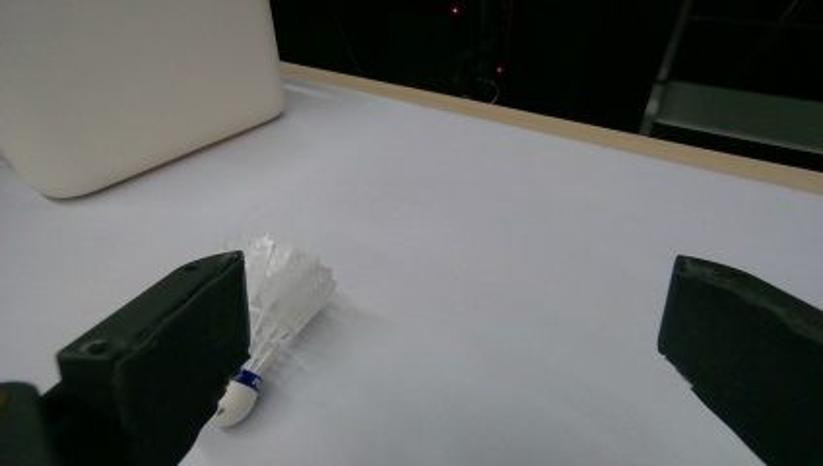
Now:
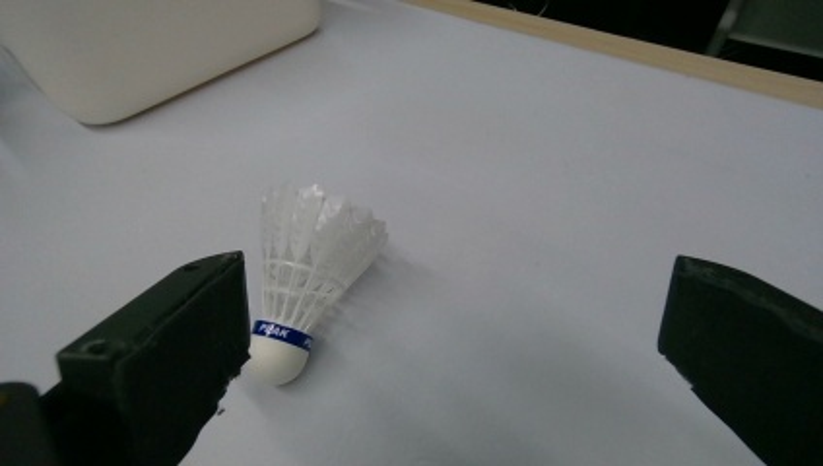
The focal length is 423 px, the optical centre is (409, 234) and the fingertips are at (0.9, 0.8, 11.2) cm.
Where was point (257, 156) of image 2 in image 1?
[217, 221]
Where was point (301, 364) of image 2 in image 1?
[250, 405]
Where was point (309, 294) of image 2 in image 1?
[259, 335]
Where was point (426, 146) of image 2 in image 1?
[376, 209]
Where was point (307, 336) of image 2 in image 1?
[256, 377]
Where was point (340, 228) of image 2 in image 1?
[289, 273]
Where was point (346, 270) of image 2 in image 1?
[295, 313]
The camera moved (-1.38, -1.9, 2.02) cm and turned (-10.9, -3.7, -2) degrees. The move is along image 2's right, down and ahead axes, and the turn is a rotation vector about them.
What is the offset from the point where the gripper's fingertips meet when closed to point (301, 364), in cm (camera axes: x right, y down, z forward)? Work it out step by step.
Match in image 1: (250, 405)
Lens distortion: small
Corrected for the turn = (250, 405) rotated by (10.9, 3.7, 2) degrees = (284, 310)
Parallax in y = 310 − 364 = -54 px
Pixels from centre = 310 − 234 = 76 px
Depth = (focal length × move down − pixels from centre × move ahead) ÷ parallax = (423 × (-1.9) − 76 × 2.02) ÷ (-54) = (-803.7 − 153.52) ÷ (-54) = -957.22 ÷ (-54) = 17.7 cm
Right of the camera = (x − centre x) × depth ÷ focal length = (301 − 409) × 17.7 ÷ 423 = -4.5 cm
Down from the camera = (y − centre y) × depth ÷ focal length = (364 − 234) × 17.7 ÷ 423 = 5.4 cm
Offset = (right, down, depth) − fingertips = (-4.5, 5.4, 17.7) − (0.9, 0.8, 11.2) = (-5.4, 4.6, 6.5) cm
Between the fingers? no
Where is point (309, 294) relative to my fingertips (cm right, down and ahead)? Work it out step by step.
Match in image 1: (259, 335)
Lens distortion: small
Corrected for the turn = (259, 335) rotated by (10.9, 3.7, 2) degrees = (291, 247)
Parallax in y = 247 − 294 = -47 px
Pixels from centre = 247 − 234 = 13 px
Depth = (focal length × move down − pixels from centre × move ahead) ÷ parallax = (423 × (-1.9) − 13 × 2.02) ÷ (-47) = (-803.7 − 26.26) ÷ (-47) = -829.96 ÷ (-47) = 17.7 cm
Right of the camera = (x − centre x) × depth ÷ focal length = (309 − 409) × 17.7 ÷ 423 = -4.2 cm
Down from the camera = (y − centre y) × depth ÷ focal length = (294 − 234) × 17.7 ÷ 423 = 2.5 cm
Offset = (right, down, depth) − fingertips = (-4.2, 2.5, 17.7) − (0.9, 0.8, 11.2) = (-5.1, 1.7, 6.5) cm
Between the fingers? no
